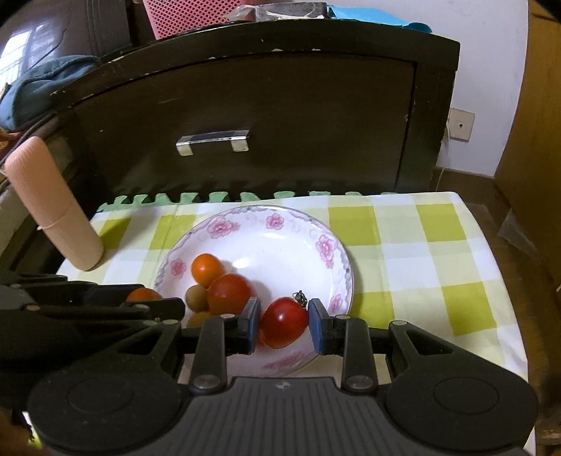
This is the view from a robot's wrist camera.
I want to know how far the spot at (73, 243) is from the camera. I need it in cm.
roughly 24.7 cm
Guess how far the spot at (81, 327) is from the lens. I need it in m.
roughly 0.075 m
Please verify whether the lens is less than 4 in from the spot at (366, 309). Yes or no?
no
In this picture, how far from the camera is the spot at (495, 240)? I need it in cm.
roughly 61.5 cm
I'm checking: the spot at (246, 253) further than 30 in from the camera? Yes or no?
no
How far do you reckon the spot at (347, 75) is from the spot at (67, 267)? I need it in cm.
roughly 44.4 cm
